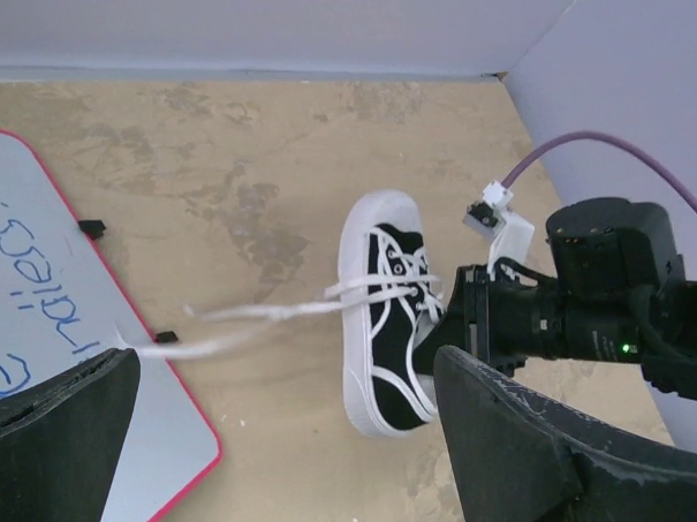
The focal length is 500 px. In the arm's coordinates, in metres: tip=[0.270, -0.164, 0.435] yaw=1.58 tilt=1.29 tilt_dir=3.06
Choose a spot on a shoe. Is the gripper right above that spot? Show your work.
Shoe: at (385, 327)
Spot straight below the gripper: (181, 458)
Error right in the picture: about 0.157 m
Error up in the picture: about 0.106 m
Picture right, in the arm's axes = (cos(yaw), sin(yaw)) = (cos(1.58), sin(1.58)) = (-0.009, 1.000)
Picture up, in the arm's axes = (-sin(yaw), cos(yaw)) = (-1.000, -0.009)
Move = error right * picture right + error up * picture up = 0.157 * (-0.009, 1.000) + 0.106 * (-1.000, -0.009) = (-0.107, 0.156) m
Goal = tip + move = (0.270, -0.164) + (-0.107, 0.156) = (0.163, -0.008) m
Distance to move = sqrt((-0.107)^2 + 0.156^2) = 0.189 m
Lined up (within 0.02 m)? 0.189 >= 0.02, so no
